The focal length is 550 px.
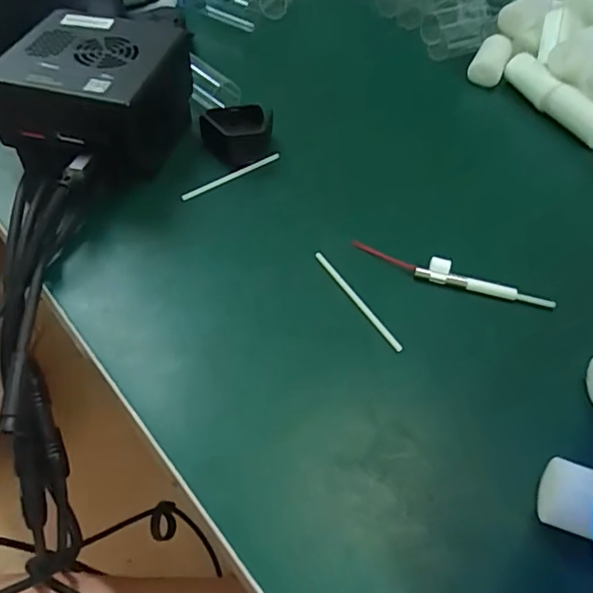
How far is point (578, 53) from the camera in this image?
1.106ft

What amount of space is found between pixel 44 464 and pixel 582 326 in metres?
0.246

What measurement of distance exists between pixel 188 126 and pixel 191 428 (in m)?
0.171

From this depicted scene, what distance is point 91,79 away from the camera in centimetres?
24.1

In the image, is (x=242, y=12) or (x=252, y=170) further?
(x=242, y=12)

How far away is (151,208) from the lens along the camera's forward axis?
0.874 ft

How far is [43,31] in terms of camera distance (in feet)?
0.882

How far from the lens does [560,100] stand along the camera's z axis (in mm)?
325

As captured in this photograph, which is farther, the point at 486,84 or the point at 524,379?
the point at 486,84

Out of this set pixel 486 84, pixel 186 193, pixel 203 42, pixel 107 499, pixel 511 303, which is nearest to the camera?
pixel 511 303

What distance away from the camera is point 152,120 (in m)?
0.263

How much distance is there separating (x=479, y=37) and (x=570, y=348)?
251mm

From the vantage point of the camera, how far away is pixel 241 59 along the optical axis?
0.452 metres

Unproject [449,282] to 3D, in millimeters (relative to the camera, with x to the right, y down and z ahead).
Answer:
(68, -6, 243)

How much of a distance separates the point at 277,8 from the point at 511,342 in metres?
0.326

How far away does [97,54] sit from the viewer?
0.261 m

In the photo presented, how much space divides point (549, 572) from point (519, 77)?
0.297 m

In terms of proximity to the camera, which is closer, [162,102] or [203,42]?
[162,102]

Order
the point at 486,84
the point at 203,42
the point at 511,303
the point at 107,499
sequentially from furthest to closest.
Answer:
the point at 107,499 > the point at 203,42 > the point at 486,84 > the point at 511,303

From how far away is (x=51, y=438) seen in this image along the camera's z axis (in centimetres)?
24.5

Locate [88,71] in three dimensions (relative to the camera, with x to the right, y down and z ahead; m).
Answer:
(-0.095, -0.103, 0.250)

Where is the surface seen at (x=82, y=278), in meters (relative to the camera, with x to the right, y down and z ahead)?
(-0.100, -0.009, 0.255)

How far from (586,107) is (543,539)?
249 mm
